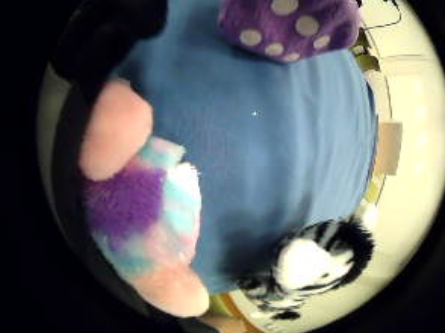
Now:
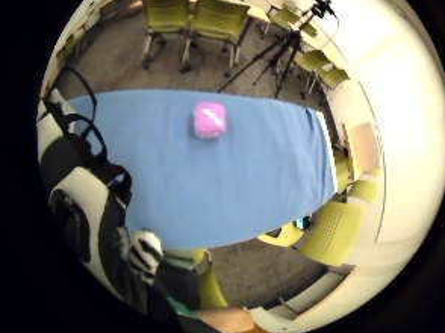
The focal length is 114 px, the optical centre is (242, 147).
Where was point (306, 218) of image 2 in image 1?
hidden
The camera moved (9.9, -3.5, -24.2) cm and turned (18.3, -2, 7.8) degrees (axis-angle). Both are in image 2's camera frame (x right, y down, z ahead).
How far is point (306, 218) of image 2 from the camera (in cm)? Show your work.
Match in image 1: hidden, so can't triangulate
Depth ≈ 68.8 cm
